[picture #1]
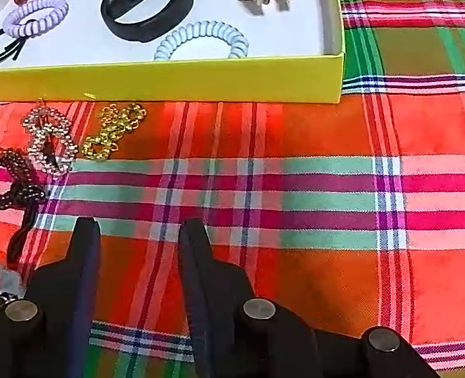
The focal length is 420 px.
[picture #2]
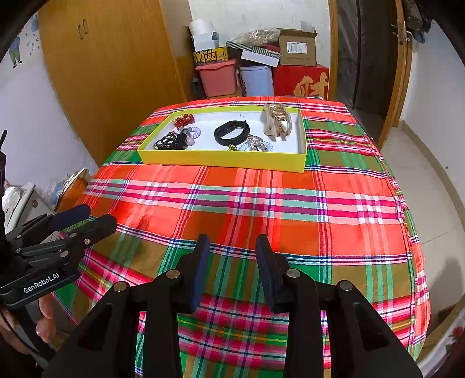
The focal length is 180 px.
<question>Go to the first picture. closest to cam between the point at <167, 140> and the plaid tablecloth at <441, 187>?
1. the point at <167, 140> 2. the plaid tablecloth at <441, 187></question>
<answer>2</answer>
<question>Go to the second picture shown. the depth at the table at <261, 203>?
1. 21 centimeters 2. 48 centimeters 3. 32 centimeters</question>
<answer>1</answer>
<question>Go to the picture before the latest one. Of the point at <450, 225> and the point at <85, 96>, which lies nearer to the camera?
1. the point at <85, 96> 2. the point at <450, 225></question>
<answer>2</answer>
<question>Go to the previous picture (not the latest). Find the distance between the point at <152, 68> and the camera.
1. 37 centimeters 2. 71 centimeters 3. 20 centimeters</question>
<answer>3</answer>
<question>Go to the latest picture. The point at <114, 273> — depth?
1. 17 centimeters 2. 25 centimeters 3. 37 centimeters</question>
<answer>1</answer>
